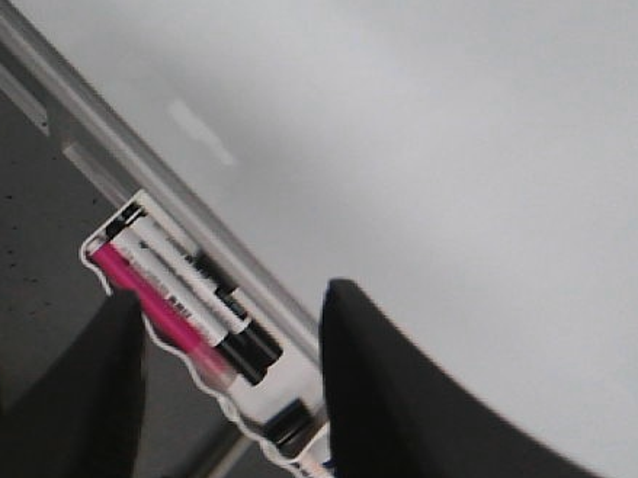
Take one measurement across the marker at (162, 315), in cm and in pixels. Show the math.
Real size ≈ 12.8 cm
Endpoints: (96, 247), (229, 384)
Size in the image = sqrt((229 - 96)^2 + (384 - 247)^2) = 191 px
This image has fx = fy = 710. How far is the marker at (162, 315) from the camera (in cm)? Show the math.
Distance = focal length * real size / size in the image = 710 * 12.8 / 191 = 47.6 cm
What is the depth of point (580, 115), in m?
0.228
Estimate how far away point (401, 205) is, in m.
0.280
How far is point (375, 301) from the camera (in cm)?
31.4
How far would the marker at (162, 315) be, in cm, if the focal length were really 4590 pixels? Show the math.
Distance = focal length * real size / size in the image = 4590 * 12.8 / 191 = 307.6 cm
